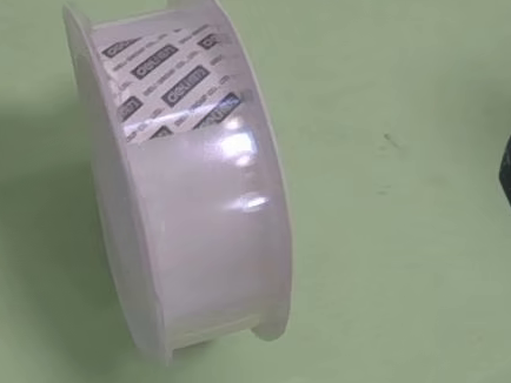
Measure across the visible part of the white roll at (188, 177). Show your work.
Real span ≈ 8.2 cm
Edge pixels: (158, 11), (217, 337)
Span in the image = √((217 - 158)² + (337 - 11)²) = 331 px
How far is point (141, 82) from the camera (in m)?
0.176
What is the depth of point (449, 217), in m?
0.273
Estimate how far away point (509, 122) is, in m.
0.294
